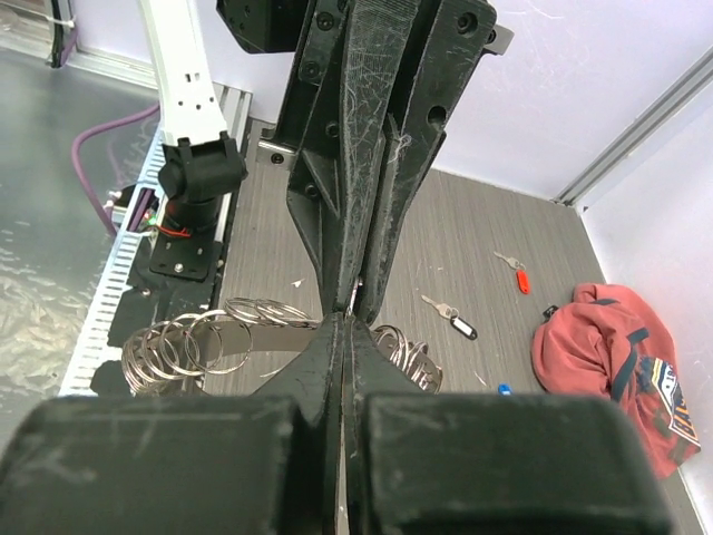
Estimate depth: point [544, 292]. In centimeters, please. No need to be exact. approximately 77 centimeters
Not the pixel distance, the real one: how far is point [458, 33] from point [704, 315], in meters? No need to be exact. approximately 0.76 meters
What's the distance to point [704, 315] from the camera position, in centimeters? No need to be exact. approximately 69 centimeters
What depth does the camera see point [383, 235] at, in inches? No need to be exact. approximately 6 inches
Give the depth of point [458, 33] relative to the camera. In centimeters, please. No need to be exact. approximately 15 centimeters
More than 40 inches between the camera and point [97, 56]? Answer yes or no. no
